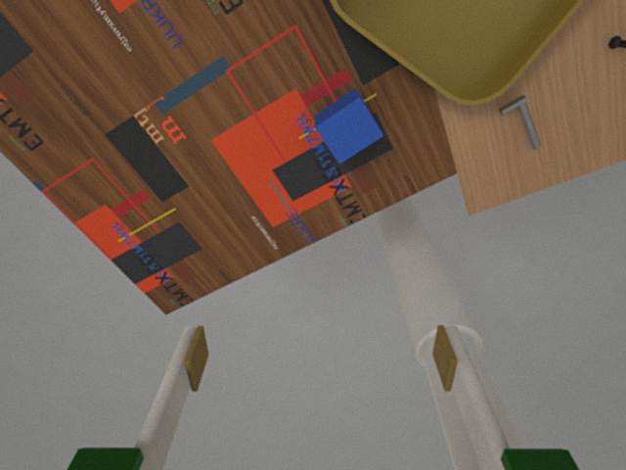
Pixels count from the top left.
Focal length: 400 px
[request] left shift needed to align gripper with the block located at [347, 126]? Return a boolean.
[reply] false
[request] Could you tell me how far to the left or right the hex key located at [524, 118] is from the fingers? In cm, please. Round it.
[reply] 20 cm to the right
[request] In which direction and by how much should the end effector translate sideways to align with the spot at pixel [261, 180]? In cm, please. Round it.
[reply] 6 cm to the left
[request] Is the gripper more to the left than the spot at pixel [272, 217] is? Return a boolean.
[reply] false
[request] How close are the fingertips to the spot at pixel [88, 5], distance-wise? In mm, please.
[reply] 372 mm
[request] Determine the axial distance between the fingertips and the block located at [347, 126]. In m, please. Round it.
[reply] 0.26 m
